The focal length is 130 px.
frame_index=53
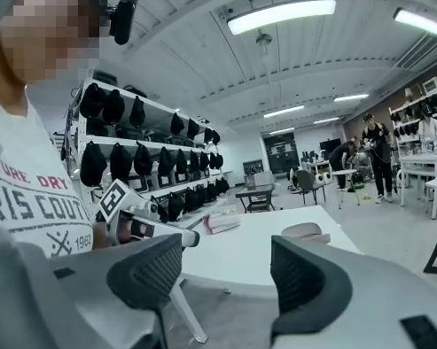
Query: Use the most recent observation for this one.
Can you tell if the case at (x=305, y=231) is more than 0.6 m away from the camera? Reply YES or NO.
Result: NO
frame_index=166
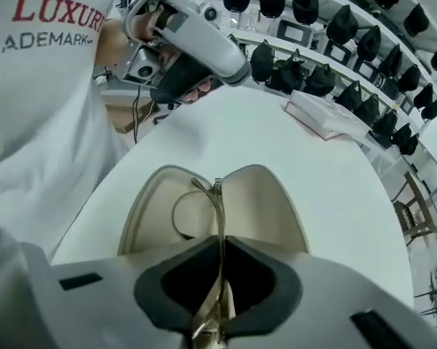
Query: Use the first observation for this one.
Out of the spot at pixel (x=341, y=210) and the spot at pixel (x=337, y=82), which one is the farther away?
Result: The spot at pixel (x=337, y=82)
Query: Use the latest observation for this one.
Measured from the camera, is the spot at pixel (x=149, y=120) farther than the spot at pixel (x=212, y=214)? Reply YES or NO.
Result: YES
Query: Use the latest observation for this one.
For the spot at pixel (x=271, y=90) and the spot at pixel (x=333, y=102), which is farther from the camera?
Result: The spot at pixel (x=271, y=90)
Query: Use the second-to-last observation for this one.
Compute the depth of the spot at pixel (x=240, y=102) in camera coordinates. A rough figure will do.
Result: 3.4 m
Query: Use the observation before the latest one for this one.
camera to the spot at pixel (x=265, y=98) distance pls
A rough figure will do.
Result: 3.3 m
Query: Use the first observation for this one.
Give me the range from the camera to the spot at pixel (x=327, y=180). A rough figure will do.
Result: 3.5 m
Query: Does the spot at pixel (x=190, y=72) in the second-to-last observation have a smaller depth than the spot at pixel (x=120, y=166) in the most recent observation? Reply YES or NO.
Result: NO
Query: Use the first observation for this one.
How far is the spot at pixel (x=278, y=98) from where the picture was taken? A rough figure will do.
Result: 3.3 m
